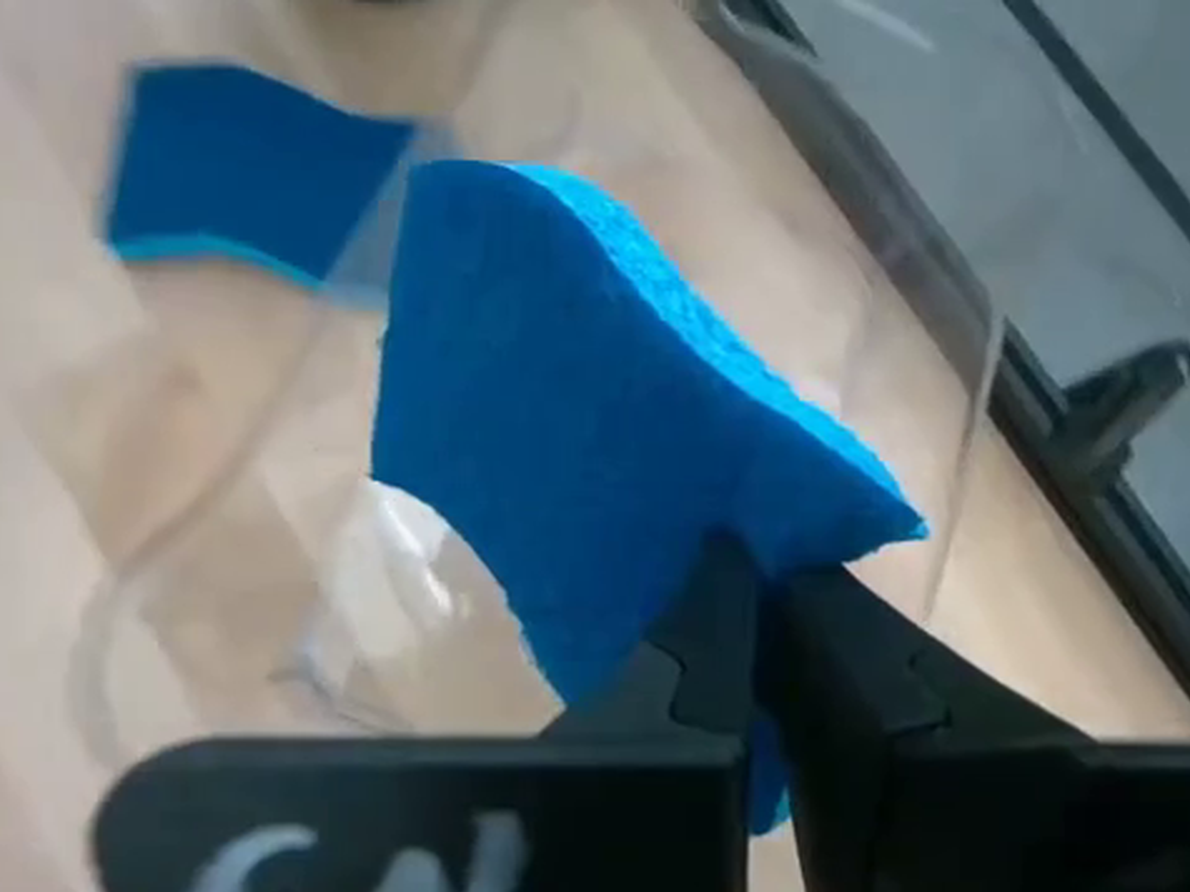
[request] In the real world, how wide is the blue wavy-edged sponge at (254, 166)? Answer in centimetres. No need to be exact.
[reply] 8cm
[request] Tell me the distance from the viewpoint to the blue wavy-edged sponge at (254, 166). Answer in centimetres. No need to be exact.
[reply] 27cm
